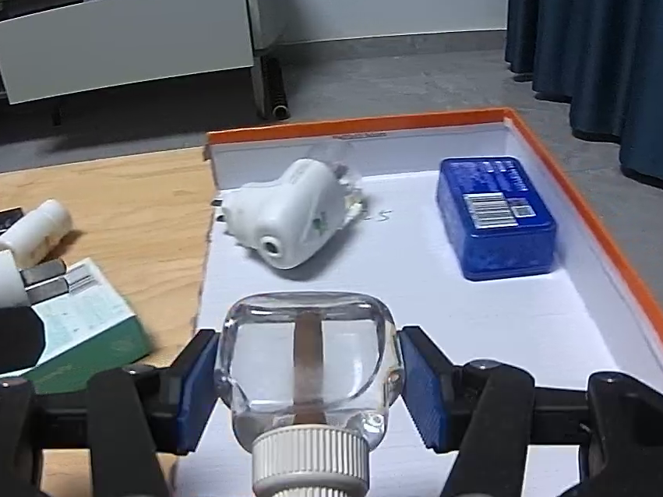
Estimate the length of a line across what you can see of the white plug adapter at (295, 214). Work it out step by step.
Physical span ~ 4.9 cm
Edge pixels: (279, 177), (313, 256)
Apparent span = sqrt((313 - 279)**2 + (256 - 177)**2) = 86 px
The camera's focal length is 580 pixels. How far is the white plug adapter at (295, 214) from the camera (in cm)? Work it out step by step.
Depth = focal length * physical span / apparent span = 580 * 4.9 / 86 = 33.0 cm
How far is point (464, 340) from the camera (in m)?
0.288
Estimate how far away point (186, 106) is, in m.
1.518
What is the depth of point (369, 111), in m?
1.403
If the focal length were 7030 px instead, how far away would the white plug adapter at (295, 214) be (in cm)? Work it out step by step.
Depth = focal length * physical span / apparent span = 7030 * 4.9 / 86 = 400.5 cm
